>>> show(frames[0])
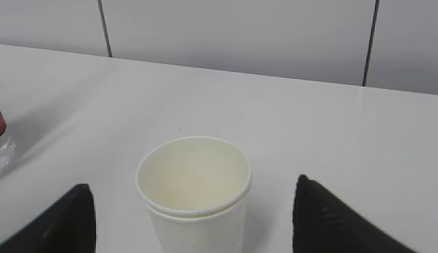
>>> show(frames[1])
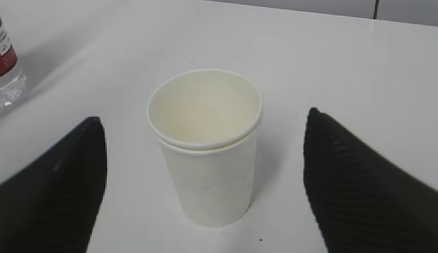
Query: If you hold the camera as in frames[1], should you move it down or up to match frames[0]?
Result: Up
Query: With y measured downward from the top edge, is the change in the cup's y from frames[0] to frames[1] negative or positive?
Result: Negative
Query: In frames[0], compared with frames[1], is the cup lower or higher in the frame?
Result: Lower
